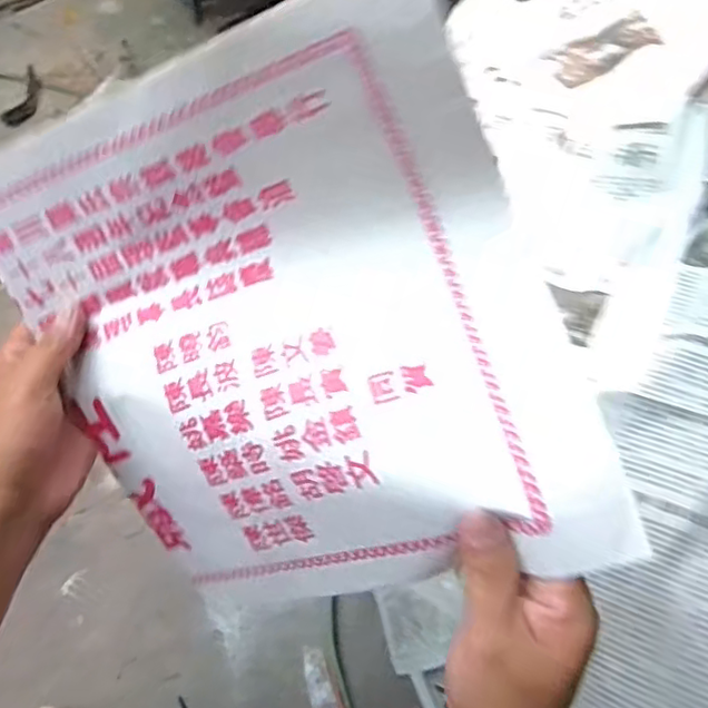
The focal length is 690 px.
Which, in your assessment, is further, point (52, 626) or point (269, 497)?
point (52, 626)

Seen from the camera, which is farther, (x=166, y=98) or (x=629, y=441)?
(x=629, y=441)

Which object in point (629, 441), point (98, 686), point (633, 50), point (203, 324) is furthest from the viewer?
point (98, 686)

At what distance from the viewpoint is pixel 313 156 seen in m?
0.354

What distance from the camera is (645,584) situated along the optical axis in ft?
1.708

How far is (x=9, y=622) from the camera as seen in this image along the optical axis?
4.637ft

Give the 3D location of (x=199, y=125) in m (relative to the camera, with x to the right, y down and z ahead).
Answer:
(-0.079, -0.117, 0.343)

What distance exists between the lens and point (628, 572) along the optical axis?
0.525 m

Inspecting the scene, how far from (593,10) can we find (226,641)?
1346 mm

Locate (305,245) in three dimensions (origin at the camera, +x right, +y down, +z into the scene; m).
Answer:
(-0.027, -0.061, 0.381)

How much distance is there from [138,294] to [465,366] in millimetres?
195

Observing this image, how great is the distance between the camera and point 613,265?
0.630 meters

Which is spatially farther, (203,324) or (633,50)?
(633,50)

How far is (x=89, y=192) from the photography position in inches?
14.73

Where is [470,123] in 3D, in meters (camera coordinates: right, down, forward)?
(0.057, -0.114, 0.339)

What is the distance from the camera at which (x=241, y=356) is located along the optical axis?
0.381 meters

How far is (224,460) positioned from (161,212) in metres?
0.143

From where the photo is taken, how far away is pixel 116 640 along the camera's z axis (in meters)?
1.469

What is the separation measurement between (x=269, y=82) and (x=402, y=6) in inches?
2.80

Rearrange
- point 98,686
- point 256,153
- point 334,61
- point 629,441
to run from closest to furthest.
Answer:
point 334,61, point 256,153, point 629,441, point 98,686

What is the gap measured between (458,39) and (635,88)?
209mm

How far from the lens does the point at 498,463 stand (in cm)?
33.6

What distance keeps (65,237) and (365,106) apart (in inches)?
7.53
